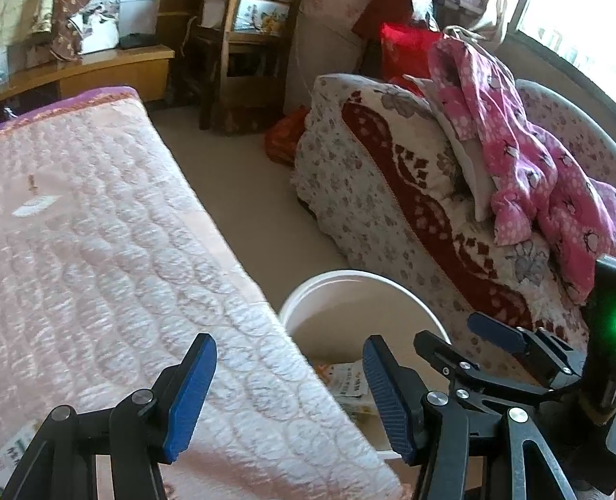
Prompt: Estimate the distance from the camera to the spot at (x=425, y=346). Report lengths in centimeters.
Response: Around 18.0 cm.

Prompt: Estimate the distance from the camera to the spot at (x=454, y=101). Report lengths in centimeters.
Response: Around 55.2 cm.

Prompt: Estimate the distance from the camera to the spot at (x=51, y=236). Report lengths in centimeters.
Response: Around 21.9 cm.

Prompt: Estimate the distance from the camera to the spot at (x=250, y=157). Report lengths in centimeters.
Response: Around 122.5 cm.

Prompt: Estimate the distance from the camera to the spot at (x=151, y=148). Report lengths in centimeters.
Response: Around 36.1 cm.

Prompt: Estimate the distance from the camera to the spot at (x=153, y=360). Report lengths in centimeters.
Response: Around 18.3 cm.

